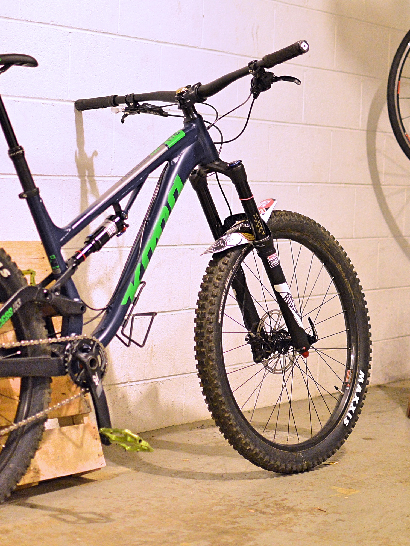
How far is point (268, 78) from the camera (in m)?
2.869
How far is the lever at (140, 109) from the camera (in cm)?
325.1
